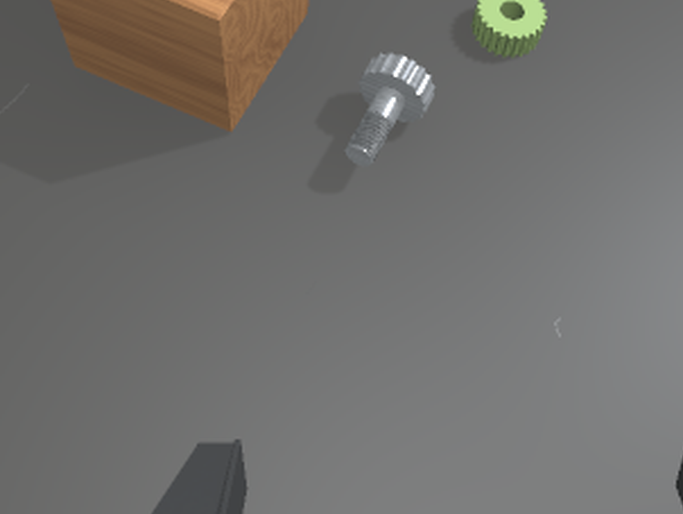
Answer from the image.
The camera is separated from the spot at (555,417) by 19.8 centimeters.
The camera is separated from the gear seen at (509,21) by 23.6 centimeters.
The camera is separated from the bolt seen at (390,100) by 21.7 centimeters.
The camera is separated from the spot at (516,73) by 23.9 centimeters.
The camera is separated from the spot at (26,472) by 18.8 centimeters.
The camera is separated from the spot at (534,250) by 21.6 centimeters.
